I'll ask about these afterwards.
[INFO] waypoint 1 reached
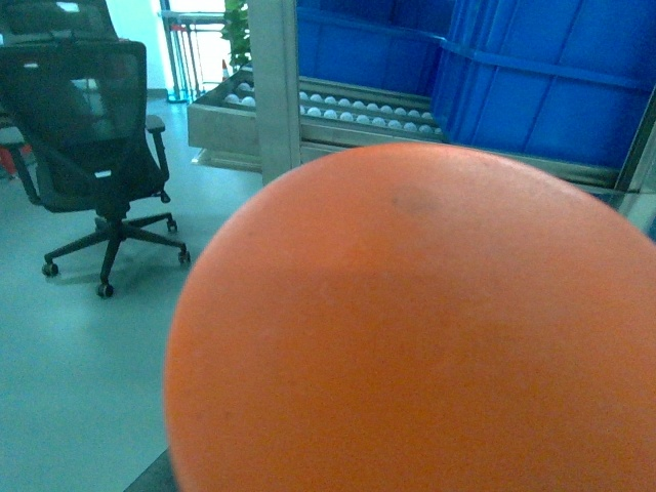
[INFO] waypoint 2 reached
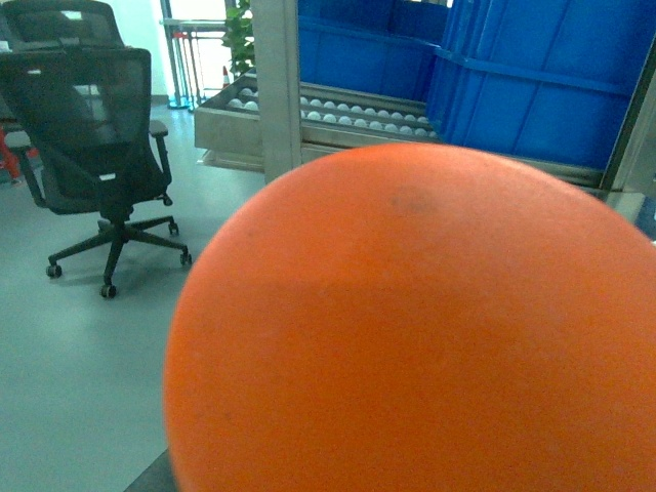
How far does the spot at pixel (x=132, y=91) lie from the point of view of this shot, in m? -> I'd say 1.581m.
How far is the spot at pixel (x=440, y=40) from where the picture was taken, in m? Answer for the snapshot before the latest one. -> It's 1.019m away.
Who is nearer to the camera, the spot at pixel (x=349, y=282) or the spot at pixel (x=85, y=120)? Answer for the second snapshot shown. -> the spot at pixel (x=349, y=282)
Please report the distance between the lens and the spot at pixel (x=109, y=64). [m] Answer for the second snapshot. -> Roughly 1.483m from the viewpoint.
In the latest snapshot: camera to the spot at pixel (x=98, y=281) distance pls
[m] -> The spot at pixel (x=98, y=281) sits about 1.908m away.
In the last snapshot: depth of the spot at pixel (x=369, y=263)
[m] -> Estimated at 0.063m.
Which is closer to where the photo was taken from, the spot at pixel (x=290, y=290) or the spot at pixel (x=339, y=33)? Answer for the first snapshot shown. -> The spot at pixel (x=290, y=290) sits closer.
